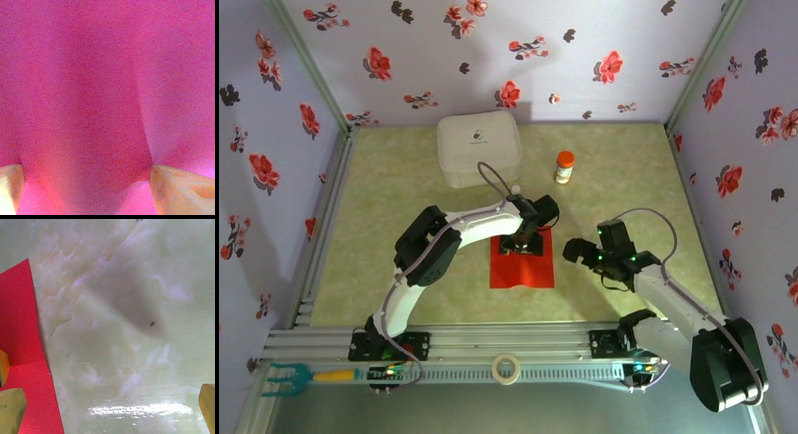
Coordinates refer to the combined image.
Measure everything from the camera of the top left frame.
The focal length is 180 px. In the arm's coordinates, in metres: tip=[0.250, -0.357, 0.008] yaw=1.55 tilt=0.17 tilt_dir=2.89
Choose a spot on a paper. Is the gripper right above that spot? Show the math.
Paper: pixel (84, 89)
Spot straight below the gripper: (86, 162)
Error right in the image: about -0.001 m
Error up in the image: about 0.041 m
Image right, in the arm's axes = (cos(yaw), sin(yaw)) = (cos(1.55), sin(1.55)) = (0.021, 1.000)
Image up, in the arm's axes = (-sin(yaw), cos(yaw)) = (-1.000, 0.021)
Move = error right * image right + error up * image up = -0.001 * (0.021, 1.000) + 0.041 * (-1.000, 0.021) = (-0.041, 0.000) m
Goal = tip + move = (0.250, -0.357) + (-0.041, 0.000) = (0.209, -0.357) m
Distance to move = sqrt((-0.041)^2 + 0.000^2) = 0.041 m
Lined up (within 0.02 m)? 0.041 >= 0.02, so no
